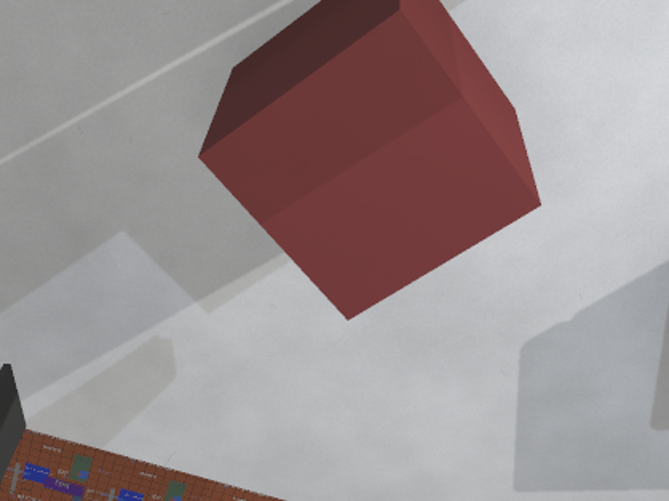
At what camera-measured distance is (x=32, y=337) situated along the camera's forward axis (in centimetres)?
32.7

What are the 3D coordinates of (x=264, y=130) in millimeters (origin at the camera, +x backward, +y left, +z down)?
(-218, 16, -28)

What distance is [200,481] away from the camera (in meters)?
1.50

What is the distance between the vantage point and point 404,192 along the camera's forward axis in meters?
0.22

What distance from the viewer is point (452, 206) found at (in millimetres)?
225

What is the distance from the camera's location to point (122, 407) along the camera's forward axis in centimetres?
34.2

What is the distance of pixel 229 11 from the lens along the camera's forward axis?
264 mm

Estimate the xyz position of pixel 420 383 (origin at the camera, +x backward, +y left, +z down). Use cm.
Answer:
(-32.9, -3.1, 4.7)

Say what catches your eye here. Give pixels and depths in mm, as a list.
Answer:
- block [371,138]: 217 mm

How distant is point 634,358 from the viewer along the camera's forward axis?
12.54 inches

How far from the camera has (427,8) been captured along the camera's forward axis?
0.764 feet
